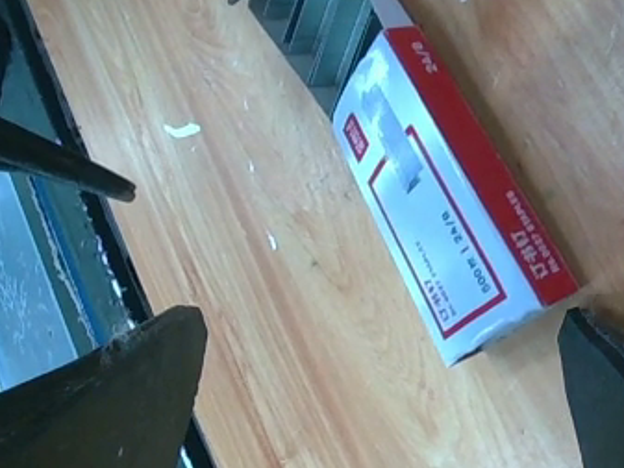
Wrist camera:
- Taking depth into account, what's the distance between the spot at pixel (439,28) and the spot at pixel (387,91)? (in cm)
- They're about 1.9 centimeters apart.
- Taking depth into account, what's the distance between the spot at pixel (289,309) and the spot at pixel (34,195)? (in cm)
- They're about 30.9 centimeters apart.
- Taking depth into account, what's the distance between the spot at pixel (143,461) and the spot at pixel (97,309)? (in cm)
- They're about 34.4 centimeters apart.
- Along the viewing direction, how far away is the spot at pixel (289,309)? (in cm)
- It's 25.1 centimeters away.
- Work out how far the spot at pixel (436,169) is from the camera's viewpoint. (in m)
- Roughly 0.153 meters from the viewpoint.
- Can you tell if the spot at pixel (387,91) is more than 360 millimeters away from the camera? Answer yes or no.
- No
